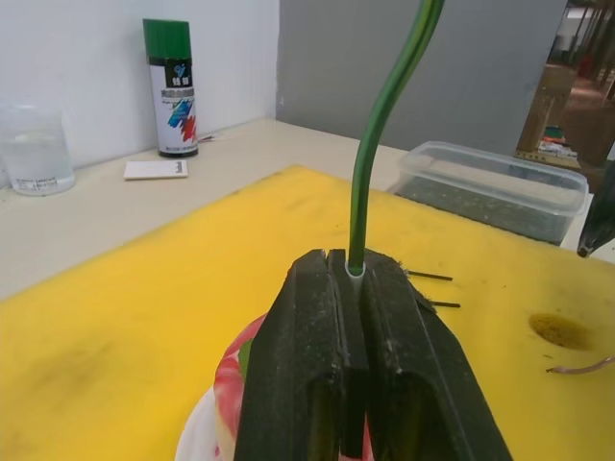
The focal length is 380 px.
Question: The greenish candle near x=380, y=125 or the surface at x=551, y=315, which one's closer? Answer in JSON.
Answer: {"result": "greenish candle near x=380, y=125"}

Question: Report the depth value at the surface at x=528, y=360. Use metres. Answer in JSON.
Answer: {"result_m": 0.250}

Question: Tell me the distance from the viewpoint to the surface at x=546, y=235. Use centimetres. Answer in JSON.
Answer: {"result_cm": 39.5}

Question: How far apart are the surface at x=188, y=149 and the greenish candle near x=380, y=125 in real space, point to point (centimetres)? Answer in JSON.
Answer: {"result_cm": 56.9}

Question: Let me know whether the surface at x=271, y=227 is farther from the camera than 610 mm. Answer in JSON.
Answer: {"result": false}

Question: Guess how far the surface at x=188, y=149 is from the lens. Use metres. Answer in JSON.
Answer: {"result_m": 0.591}

